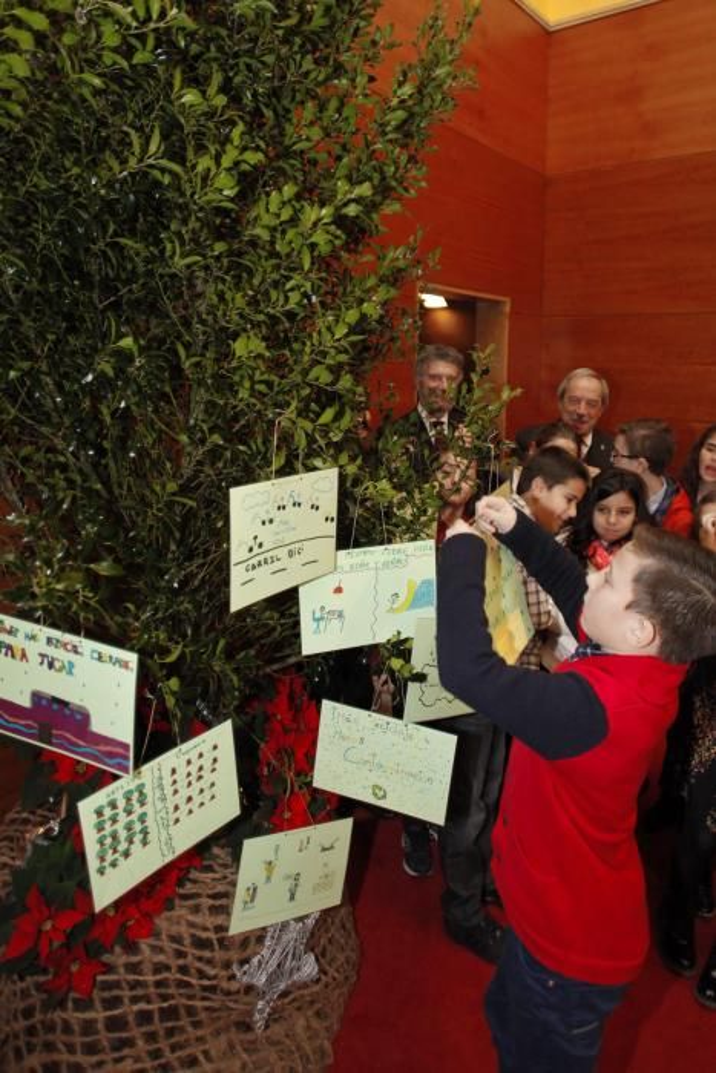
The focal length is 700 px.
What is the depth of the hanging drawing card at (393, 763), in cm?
126.5
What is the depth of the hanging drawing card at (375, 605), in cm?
121.3
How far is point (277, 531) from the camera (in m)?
1.059
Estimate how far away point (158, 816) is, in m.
1.022
